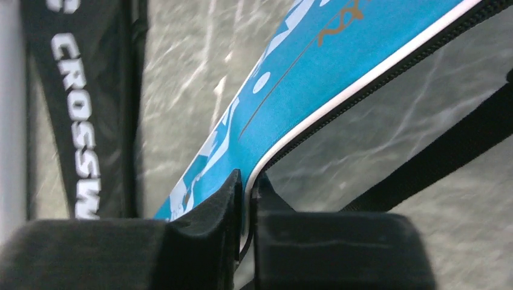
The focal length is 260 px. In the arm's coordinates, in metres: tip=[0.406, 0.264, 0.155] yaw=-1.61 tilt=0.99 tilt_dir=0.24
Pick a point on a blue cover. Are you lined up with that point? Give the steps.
Blue cover: pixel (339, 54)
Going straight down, the gripper lands at: (308, 168)
Error right in the picture: about 0.051 m
Error up in the picture: about 0.059 m
Picture right, in the arm's axes = (cos(yaw), sin(yaw)) = (cos(-1.61), sin(-1.61)) = (-0.039, -0.999)
Picture up, in the arm's axes = (-sin(yaw), cos(yaw)) = (0.999, -0.039)
Move = error right * picture right + error up * picture up = 0.051 * (-0.039, -0.999) + 0.059 * (0.999, -0.039) = (0.057, -0.053) m
Goal = tip + move = (0.406, 0.264) + (0.057, -0.053) = (0.463, 0.211) m
Length of the move = sqrt(0.057^2 + (-0.053)^2) = 0.078 m
Lined up (within 0.02 m)? 0.078 >= 0.02, so no
